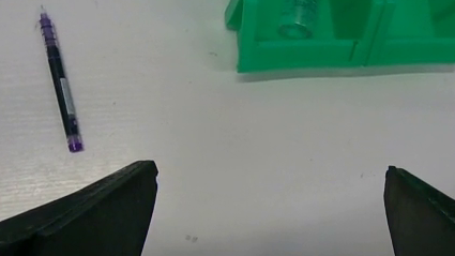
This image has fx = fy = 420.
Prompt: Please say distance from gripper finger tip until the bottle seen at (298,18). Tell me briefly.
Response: Estimated at 25.7 cm.

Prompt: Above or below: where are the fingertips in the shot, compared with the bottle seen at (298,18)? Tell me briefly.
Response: In the shot, the fingertips are below the bottle seen at (298,18).

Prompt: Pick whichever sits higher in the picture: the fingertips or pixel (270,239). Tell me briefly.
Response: In the picture, the fingertips appear higher than pixel (270,239).

